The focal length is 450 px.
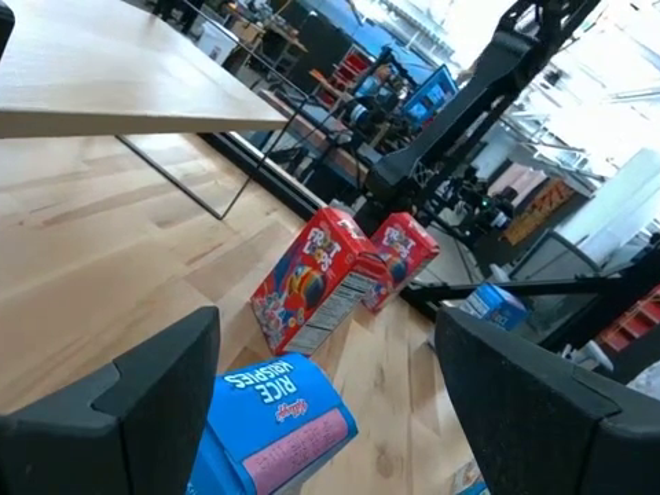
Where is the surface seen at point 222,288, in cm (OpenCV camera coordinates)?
(-10.5, 3.9, 42.6)

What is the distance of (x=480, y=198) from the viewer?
82.41 inches

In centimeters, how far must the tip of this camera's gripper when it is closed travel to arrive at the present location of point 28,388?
20.5

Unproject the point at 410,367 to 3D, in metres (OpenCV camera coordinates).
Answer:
(0.099, 0.150, 0.564)

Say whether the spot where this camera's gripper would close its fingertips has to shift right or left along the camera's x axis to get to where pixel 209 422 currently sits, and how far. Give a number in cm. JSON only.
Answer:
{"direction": "left", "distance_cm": 3.5}

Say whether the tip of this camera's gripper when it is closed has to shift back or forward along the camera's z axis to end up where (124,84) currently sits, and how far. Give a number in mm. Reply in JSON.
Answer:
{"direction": "forward", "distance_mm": 127}

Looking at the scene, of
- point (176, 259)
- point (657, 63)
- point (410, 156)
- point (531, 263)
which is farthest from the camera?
point (657, 63)

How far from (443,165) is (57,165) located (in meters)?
0.555

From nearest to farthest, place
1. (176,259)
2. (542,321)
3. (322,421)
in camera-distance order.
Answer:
(322,421) < (176,259) < (542,321)

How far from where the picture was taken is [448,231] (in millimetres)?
2158

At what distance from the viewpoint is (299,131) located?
176.1 cm

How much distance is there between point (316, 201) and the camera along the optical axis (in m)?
0.834

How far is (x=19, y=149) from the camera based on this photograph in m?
0.384

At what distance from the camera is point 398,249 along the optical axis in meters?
0.608

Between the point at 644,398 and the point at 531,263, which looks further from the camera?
the point at 531,263

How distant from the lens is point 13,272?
274 mm

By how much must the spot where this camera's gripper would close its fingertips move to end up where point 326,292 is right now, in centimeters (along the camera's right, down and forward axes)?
(-0.4, 1.7, 26.0)

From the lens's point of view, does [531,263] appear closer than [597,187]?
Yes

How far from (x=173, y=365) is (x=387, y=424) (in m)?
0.393

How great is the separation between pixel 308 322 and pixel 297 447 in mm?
241

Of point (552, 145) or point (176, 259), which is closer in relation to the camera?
point (176, 259)

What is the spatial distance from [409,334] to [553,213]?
3.962 m

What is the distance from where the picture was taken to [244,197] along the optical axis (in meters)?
0.659

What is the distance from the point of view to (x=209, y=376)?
9.4 centimetres

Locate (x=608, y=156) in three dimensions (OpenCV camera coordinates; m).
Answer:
(2.545, -0.840, 4.292)

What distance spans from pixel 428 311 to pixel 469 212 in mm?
1622

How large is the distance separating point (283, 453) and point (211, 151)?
0.660 m
